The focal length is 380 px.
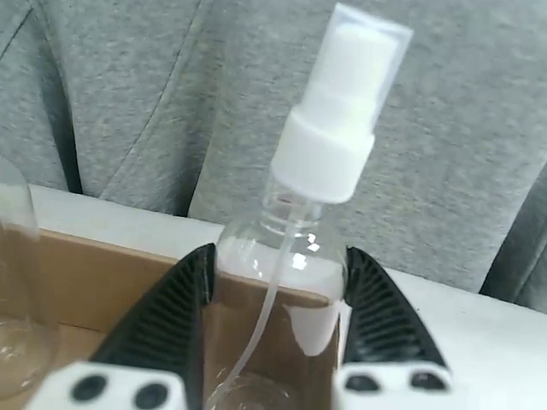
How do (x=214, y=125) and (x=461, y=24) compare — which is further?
(x=214, y=125)

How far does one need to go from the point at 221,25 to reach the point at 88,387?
18.4cm

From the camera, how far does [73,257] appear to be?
0.159 m

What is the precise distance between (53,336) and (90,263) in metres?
0.042

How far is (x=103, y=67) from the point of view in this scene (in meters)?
0.238

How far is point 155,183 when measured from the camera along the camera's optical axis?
28.2 cm

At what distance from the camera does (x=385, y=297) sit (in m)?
0.103

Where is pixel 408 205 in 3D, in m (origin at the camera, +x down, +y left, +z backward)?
(0.000, -0.077, -0.232)

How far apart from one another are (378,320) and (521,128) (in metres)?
0.153

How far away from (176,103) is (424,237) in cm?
17.6

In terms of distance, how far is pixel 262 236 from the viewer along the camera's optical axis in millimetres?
121

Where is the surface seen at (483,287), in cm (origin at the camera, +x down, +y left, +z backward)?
(5.9, -14.6, -27.7)

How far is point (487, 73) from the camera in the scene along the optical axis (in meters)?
0.183

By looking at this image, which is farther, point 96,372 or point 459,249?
point 459,249

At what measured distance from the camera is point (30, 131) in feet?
0.942

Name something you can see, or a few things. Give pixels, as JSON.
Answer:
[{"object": "capped bottle", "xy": [320, 145]}]

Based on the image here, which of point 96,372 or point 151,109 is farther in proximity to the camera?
point 151,109

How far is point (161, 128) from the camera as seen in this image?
0.833 feet
